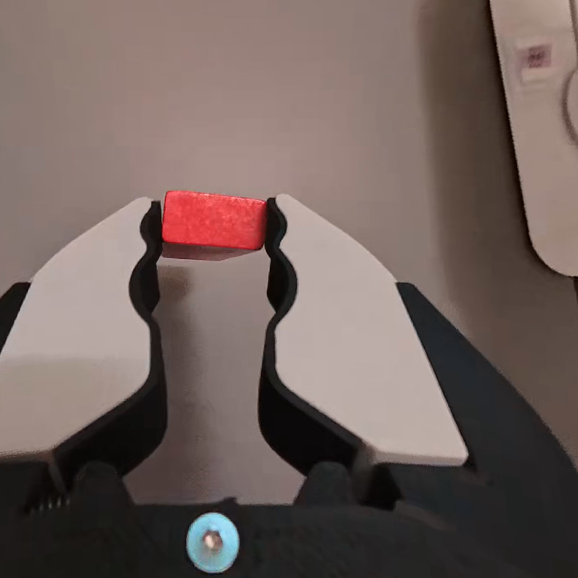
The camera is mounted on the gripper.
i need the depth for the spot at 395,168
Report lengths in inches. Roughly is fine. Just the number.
12
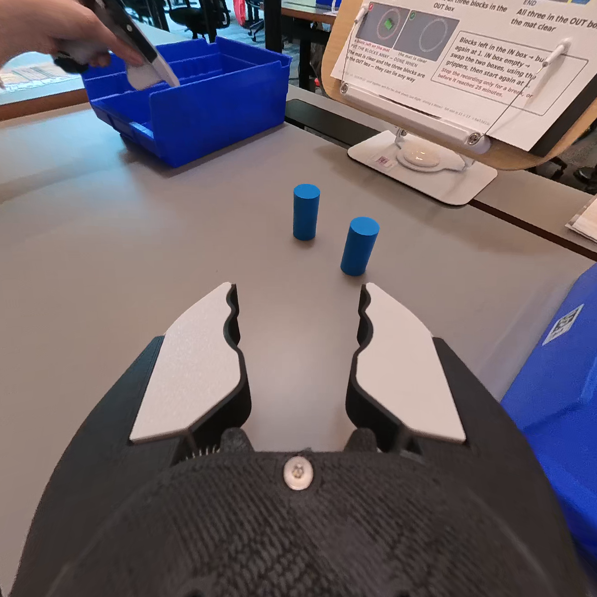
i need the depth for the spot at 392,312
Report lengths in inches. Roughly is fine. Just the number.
4
